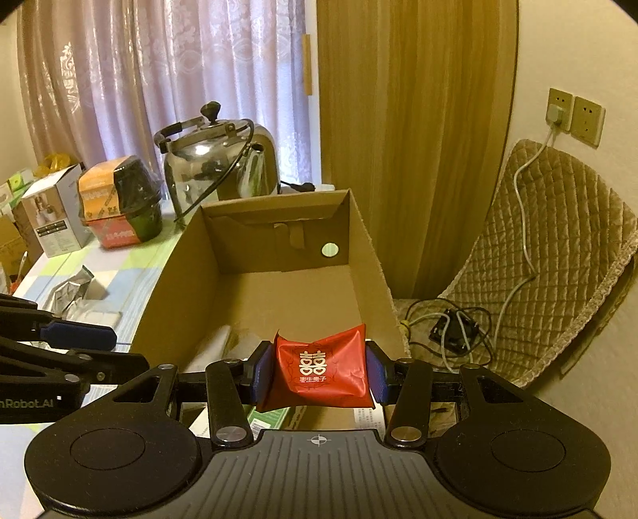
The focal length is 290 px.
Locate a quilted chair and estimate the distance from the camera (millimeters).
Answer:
(550,256), 460 millimeters

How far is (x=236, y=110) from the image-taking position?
4.237 feet

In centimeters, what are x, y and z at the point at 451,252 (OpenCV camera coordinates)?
(42.0, -8.0, 87.6)

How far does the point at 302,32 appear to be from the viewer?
3.382 feet

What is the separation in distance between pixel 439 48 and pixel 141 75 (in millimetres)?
1385

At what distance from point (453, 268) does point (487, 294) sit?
9.55 inches

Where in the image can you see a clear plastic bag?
[215,343]

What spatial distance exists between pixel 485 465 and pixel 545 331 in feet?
1.925

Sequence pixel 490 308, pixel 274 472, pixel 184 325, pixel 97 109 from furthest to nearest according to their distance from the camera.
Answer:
pixel 97 109 > pixel 490 308 > pixel 184 325 > pixel 274 472

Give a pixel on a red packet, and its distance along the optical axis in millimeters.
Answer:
[321,367], 130 millimeters

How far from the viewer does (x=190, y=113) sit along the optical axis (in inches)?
50.19

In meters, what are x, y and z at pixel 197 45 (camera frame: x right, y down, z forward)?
(-0.593, -1.131, 1.035)

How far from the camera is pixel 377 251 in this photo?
2.822 ft

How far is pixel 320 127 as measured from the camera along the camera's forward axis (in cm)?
62.0

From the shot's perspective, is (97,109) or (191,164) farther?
(97,109)

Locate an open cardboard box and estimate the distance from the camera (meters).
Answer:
[371,256], 0.291 meters

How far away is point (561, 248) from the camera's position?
0.429 meters

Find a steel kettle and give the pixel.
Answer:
[215, 156]

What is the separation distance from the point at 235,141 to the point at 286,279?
0.793 ft

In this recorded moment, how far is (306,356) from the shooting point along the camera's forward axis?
134 millimetres

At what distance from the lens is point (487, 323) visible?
2.228ft

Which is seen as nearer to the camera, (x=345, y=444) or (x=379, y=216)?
(x=345, y=444)
